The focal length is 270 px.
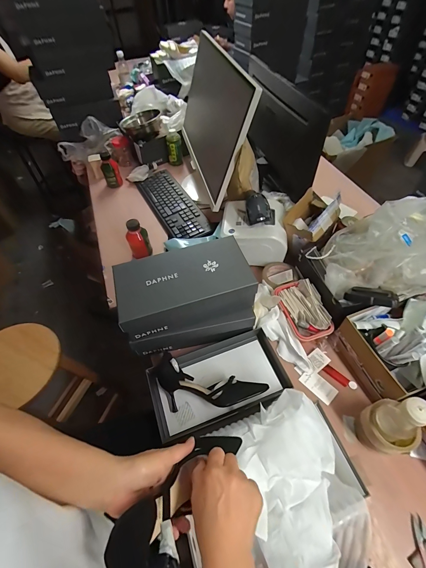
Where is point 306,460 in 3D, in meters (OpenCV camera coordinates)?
(0.154, 0.289, 0.434)

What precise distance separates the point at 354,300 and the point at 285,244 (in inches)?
9.58

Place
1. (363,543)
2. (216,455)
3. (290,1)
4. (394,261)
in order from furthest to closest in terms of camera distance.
(290,1), (394,261), (363,543), (216,455)

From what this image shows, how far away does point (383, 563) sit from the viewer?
0.444 meters

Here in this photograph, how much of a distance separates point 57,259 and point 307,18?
1.877m

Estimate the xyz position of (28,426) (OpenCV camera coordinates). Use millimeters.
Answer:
(-226, 174, 325)

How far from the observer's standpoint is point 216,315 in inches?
24.84

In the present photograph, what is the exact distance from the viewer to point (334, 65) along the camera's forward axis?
1.577 metres

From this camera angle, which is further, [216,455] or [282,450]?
[282,450]

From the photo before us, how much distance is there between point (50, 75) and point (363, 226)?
1.228 m

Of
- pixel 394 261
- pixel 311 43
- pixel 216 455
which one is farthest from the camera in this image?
pixel 311 43

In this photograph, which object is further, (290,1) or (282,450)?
(290,1)

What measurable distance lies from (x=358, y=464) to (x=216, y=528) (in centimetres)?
38.1

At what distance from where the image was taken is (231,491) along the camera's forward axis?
0.315 m

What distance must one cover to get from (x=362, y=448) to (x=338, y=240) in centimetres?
48.0

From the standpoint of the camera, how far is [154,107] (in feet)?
3.904

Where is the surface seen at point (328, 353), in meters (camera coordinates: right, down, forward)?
(0.286, 0.172, 0.656)

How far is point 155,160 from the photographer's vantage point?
1147mm

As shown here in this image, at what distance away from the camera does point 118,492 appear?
0.307 metres

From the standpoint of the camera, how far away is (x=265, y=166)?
3.188 feet

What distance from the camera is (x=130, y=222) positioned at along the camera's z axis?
79.4 cm

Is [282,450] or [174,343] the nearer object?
[282,450]

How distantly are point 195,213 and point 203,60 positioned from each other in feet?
2.044
